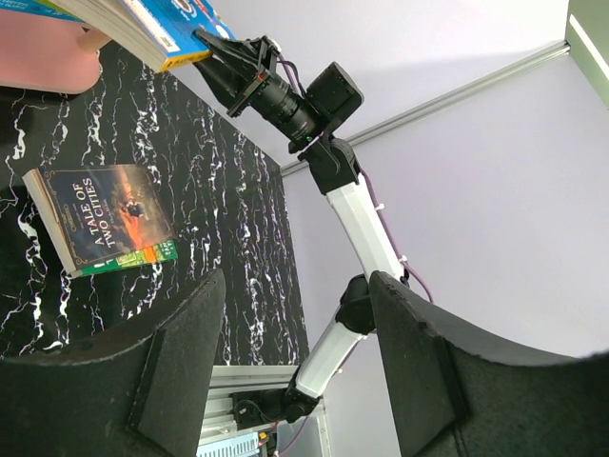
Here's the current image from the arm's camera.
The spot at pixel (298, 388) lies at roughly 73 cm from the camera.
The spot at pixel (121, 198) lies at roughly 60 cm from the camera.
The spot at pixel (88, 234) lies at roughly 53 cm from the camera.
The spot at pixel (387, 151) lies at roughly 122 cm from the camera.
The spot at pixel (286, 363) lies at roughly 96 cm from the camera.
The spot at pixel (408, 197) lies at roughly 114 cm from the camera.
